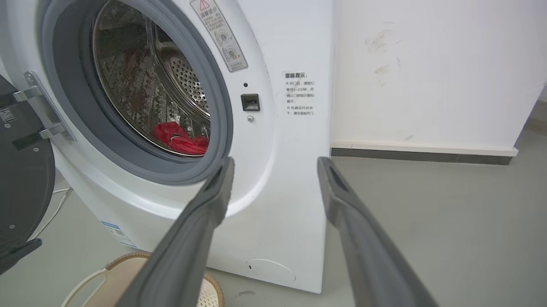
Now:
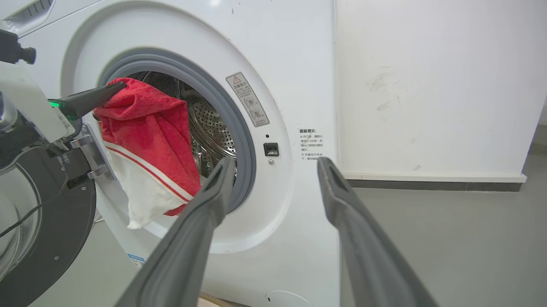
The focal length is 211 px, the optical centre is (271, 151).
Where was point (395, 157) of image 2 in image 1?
[387, 126]
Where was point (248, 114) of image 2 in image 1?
[221, 54]
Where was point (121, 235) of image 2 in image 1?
[91, 202]
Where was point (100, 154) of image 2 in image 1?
[53, 110]
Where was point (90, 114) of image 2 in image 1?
[36, 59]
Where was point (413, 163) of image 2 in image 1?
[406, 132]
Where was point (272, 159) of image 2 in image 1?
[252, 115]
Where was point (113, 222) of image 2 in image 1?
[79, 188]
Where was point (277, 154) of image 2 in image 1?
[257, 109]
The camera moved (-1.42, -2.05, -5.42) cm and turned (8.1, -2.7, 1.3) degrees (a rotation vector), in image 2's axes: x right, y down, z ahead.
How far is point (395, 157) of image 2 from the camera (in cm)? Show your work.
Same point in image 1: (387, 126)
Lens distortion: small
With the camera's turn undone = (387, 126) rotated by (-8.1, 2.7, -1.3) degrees = (399, 153)
Parallax in x = 399 - 395 = 4 px, too small to triangulate
Depth ≈ 84.9 cm
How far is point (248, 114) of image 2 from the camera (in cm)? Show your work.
Same point in image 1: (221, 54)
Lens distortion: small
With the camera's turn undone = (221, 54) rotated by (-8.1, 2.7, -1.3) degrees = (232, 90)
Parallax in y = 90 - 114 = -24 px
Pixels from centre = 90 - 151 = -61 px
Depth = (focal length × move down - pixels from centre × move ahead) / parallax = (211 × (-2.05) - (-61) × (-5.42)) / (-24) = (-432.55 - 330.62) / (-24) = -763.17 / (-24) = 31.8 cm
